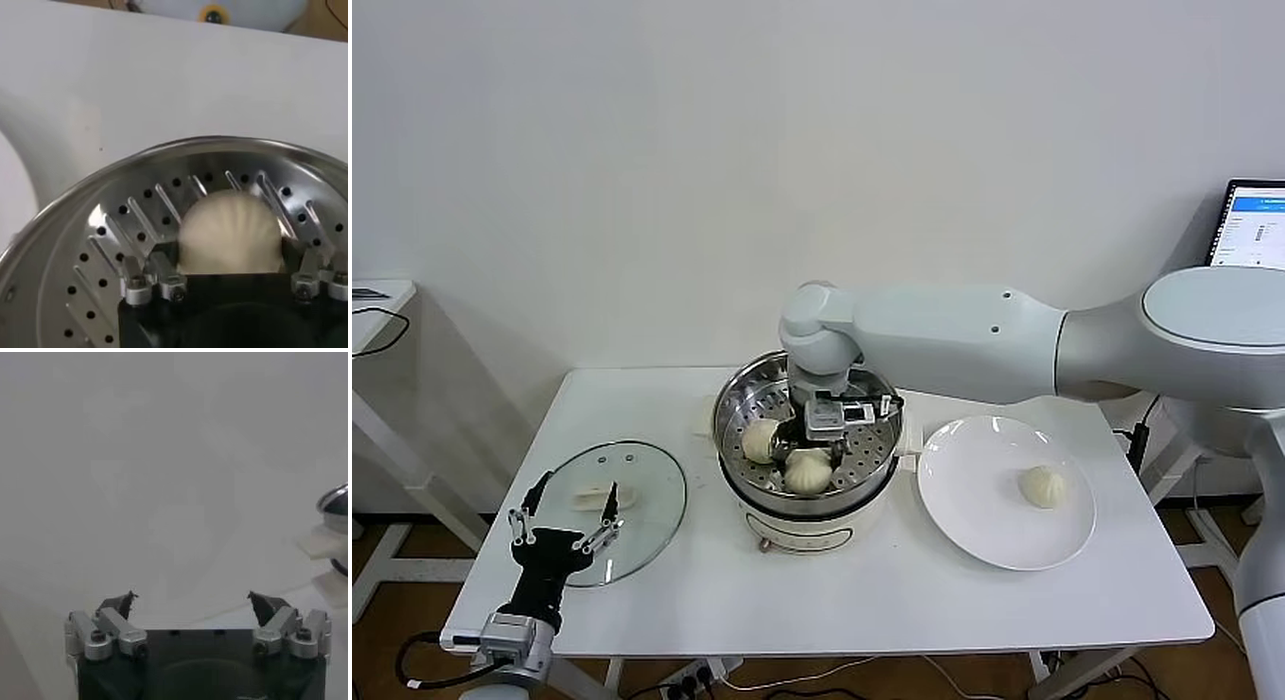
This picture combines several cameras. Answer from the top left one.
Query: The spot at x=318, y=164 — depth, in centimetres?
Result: 17.1 centimetres or so.
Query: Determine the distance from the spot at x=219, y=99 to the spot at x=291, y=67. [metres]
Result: Estimated: 0.100 metres.
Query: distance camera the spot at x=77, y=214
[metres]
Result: 0.240 metres from the camera.
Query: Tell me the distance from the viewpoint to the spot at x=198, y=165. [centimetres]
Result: Roughly 23.8 centimetres.
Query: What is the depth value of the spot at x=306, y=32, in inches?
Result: 40.4 inches from the camera.
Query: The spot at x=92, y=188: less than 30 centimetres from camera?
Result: Yes.
